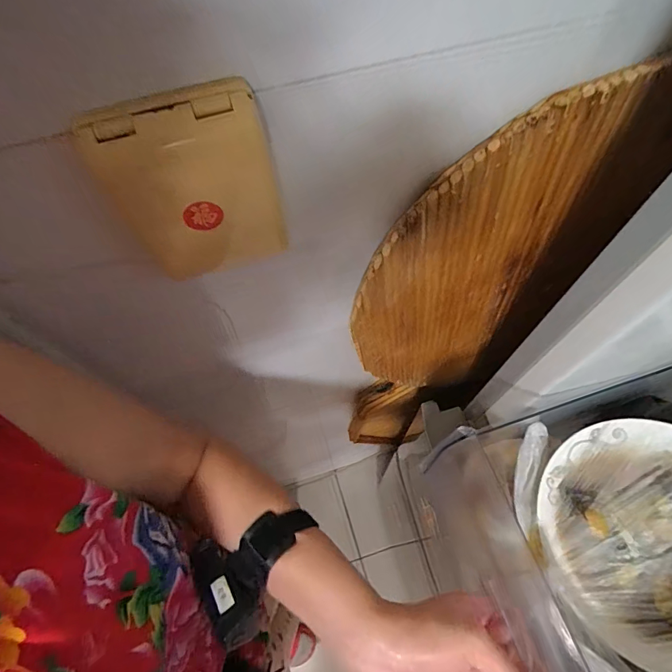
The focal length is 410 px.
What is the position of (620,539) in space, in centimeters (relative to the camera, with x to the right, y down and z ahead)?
(23.6, 16.9, 34.0)

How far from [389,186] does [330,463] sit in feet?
3.656

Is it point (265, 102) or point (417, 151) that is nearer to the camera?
point (265, 102)

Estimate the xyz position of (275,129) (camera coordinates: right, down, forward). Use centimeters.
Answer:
(-3.7, -12.8, 25.4)

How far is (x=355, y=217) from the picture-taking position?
34.1 centimetres

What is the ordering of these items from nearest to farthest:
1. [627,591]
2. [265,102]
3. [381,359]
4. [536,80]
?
[265,102]
[536,80]
[627,591]
[381,359]

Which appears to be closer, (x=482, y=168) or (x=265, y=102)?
(x=265, y=102)

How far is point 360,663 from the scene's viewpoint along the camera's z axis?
0.280 metres

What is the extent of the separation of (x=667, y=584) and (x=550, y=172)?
33.6 cm

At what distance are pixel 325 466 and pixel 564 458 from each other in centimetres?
99.8

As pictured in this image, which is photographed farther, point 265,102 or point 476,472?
point 476,472

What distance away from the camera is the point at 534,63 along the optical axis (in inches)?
10.48

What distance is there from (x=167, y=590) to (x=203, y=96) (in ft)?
1.020

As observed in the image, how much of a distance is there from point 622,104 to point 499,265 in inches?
6.17

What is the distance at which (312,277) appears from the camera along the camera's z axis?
0.402 meters

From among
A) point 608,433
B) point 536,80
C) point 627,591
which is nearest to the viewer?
point 536,80

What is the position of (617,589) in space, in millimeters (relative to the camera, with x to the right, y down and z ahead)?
(225, 202, 327)

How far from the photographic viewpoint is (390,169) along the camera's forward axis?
309 millimetres

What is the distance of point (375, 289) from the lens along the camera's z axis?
38.9 centimetres

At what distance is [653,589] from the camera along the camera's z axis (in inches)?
12.67

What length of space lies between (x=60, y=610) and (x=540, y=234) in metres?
0.438

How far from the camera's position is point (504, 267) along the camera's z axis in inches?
16.28

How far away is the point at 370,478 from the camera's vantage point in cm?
128.3
